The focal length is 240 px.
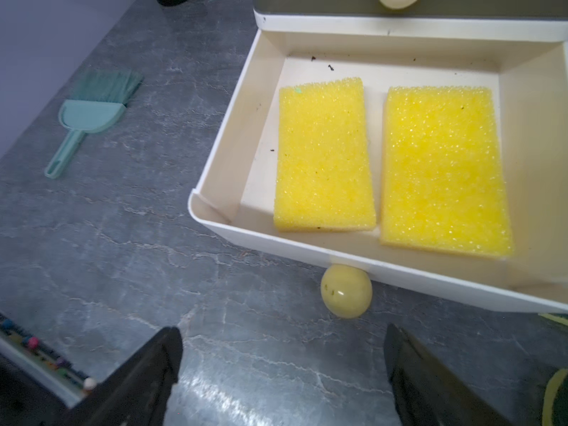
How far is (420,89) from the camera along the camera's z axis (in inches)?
7.27

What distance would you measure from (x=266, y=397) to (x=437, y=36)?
282 millimetres

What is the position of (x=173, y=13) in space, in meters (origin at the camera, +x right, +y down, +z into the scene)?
(-0.218, -0.367, 0.459)

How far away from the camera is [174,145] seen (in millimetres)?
333

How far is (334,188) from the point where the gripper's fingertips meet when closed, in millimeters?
106

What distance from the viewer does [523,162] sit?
0.157 meters

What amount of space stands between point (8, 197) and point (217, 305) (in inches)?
14.71

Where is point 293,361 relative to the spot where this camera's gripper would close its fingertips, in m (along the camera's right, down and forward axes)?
(0.010, 0.075, 0.120)

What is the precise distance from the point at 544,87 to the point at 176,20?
1.797 ft

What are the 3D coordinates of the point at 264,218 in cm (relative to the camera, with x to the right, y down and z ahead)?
(-1.6, 0.4, 19.3)

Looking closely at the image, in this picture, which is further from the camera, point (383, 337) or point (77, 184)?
point (77, 184)

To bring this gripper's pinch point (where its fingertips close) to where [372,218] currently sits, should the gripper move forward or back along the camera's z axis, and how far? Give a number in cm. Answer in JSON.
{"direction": "forward", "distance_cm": 6.4}

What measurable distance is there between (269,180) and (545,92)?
0.184m

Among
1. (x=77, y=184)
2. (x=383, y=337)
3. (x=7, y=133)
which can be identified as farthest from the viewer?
(x=7, y=133)

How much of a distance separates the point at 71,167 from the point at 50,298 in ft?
0.582

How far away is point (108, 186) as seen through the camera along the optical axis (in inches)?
12.75

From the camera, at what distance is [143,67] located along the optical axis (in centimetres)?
41.0

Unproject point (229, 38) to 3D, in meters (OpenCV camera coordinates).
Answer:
(-0.093, -0.279, 0.402)

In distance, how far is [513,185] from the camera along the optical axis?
0.536 ft

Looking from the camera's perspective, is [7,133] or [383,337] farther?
[7,133]

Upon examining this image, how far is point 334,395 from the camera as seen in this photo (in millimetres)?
204

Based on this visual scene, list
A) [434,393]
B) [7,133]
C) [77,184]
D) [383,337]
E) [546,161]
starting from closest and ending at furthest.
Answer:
[434,393]
[546,161]
[383,337]
[77,184]
[7,133]

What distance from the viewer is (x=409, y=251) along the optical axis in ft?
0.541

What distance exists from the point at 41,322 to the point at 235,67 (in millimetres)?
400

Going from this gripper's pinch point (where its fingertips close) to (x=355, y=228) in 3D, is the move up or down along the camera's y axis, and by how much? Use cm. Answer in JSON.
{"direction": "up", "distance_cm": 3.9}

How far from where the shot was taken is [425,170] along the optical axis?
0.165 m

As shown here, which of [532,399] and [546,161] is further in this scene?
[532,399]
